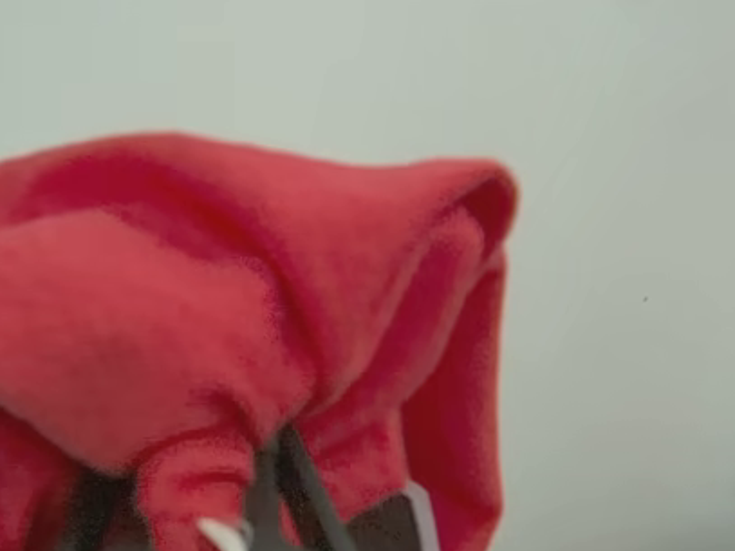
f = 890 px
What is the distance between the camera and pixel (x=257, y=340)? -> Pixel (x=257, y=340) lies at roughly 8.6 centimetres from the camera.
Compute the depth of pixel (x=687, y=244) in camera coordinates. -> In this image, the depth of pixel (x=687, y=244) is roughly 105.1 centimetres.
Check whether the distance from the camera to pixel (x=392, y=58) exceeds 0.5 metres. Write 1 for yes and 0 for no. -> 1
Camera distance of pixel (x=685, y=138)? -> The z-distance from the camera to pixel (x=685, y=138) is 100.3 centimetres.
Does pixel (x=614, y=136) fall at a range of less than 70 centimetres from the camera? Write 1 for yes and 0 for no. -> 0
